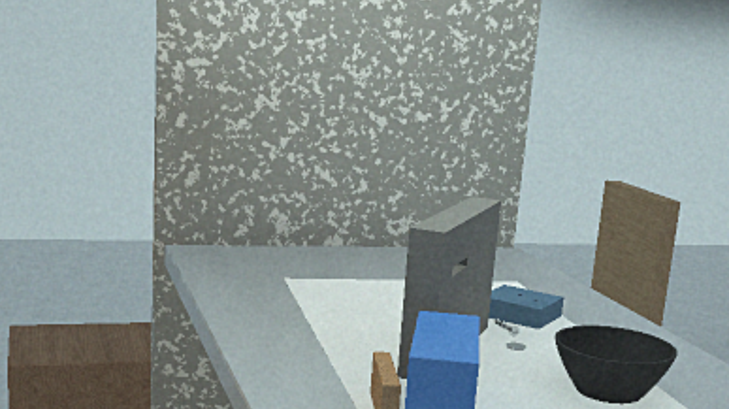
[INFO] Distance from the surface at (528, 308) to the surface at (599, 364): 258 mm
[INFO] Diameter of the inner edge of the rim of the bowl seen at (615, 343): 111 mm
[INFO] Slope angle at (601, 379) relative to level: 61 deg
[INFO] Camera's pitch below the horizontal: 10 deg
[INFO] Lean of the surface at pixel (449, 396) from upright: 0 deg
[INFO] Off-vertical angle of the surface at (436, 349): 89 deg
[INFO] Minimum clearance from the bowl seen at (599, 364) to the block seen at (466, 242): 101 mm
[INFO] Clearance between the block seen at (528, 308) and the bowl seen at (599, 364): 144 mm
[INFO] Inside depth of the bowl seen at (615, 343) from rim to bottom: 41 mm
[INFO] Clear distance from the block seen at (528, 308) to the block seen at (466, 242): 35 mm
